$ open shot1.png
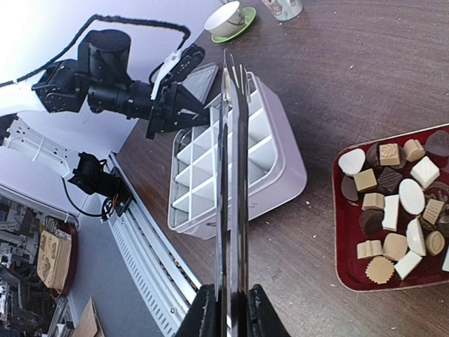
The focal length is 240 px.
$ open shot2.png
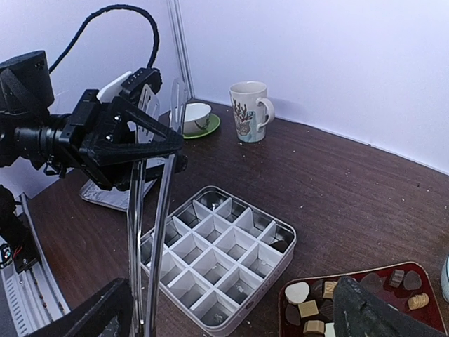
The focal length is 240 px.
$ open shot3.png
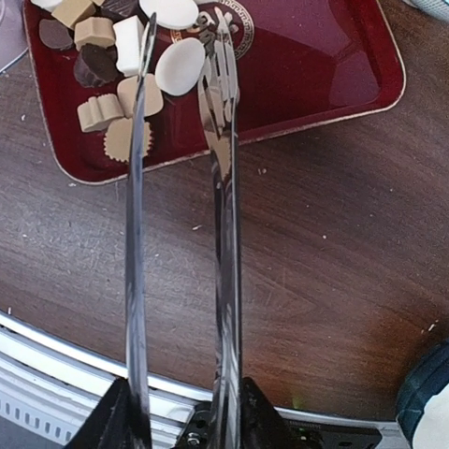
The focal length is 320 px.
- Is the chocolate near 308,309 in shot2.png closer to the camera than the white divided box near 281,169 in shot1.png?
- no
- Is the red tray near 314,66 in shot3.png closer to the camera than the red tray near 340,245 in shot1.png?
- yes
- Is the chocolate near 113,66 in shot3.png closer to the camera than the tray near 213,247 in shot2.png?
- yes
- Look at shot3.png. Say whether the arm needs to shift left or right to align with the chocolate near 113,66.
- left
